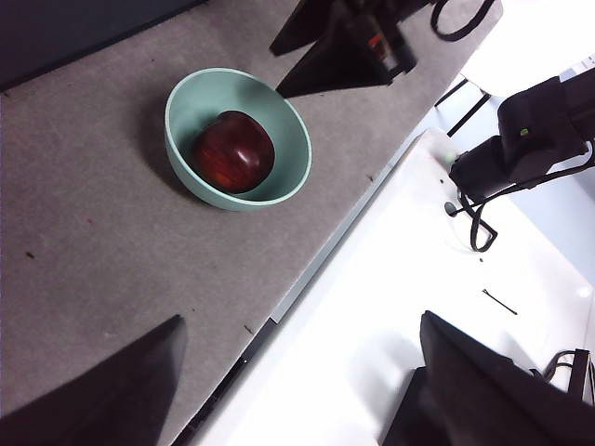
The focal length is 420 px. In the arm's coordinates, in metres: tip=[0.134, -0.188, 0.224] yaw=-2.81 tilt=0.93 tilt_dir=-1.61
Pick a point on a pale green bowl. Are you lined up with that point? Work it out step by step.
Pale green bowl: at (209, 92)
Where the gripper would land if lowered vertically: (173, 395)
Gap right in the image ≈ -0.010 m (measured in the arm's xy plane; from this camera angle, the point appears right of the landing spot)
Gap up in the image ≈ 0.232 m
Image right, in the arm's axes = (cos(yaw), sin(yaw)) = (cos(-2.81), sin(-2.81)) = (-0.946, -0.326)
Image up, in the arm's axes = (-sin(yaw), cos(yaw)) = (0.326, -0.946)
Move = gap right × image right + gap up × image up = -0.010 × (-0.946, -0.326) + 0.232 × (0.326, -0.946) = (0.085, -0.216) m
Target = tip + move = (0.134, -0.188) + (0.085, -0.216) = (0.219, -0.404) m
Length of the move = √(0.085² + (-0.216)²) = 0.232 m
Lined up (within 0.02 m)? 0.232 ≥ 0.02, so no
